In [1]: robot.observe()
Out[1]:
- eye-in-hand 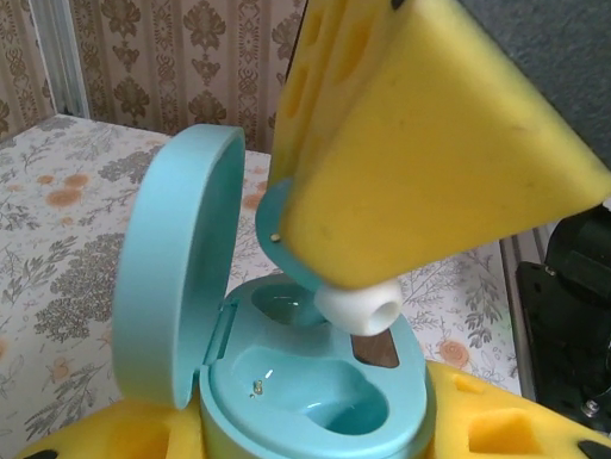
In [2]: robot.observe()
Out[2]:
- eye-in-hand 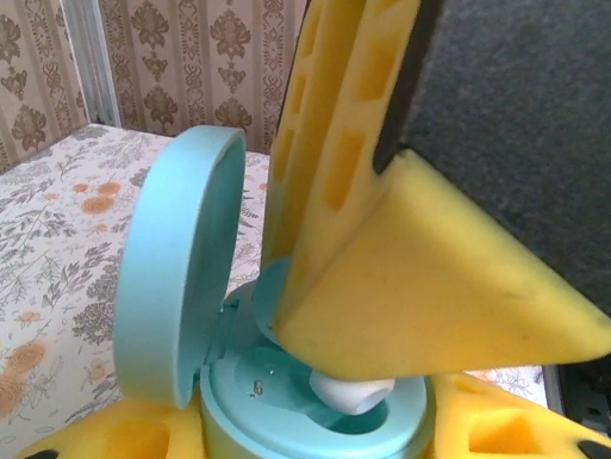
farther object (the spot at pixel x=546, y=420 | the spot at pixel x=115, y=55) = spot at pixel x=115, y=55
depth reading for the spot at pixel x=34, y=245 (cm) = 52.4
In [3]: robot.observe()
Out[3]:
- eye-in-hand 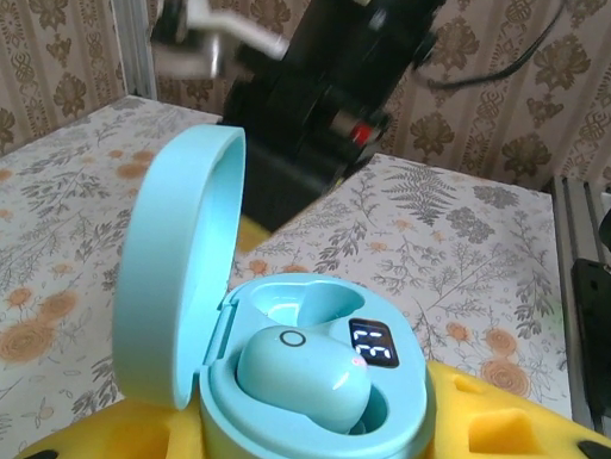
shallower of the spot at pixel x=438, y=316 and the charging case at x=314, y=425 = charging case at x=314, y=425
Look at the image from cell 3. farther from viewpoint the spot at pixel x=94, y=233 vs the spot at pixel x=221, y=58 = spot at pixel x=94, y=233
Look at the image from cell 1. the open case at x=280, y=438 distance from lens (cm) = 6.2
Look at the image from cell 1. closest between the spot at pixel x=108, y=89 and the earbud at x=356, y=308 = earbud at x=356, y=308
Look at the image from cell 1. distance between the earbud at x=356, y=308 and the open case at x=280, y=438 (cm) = 2.1
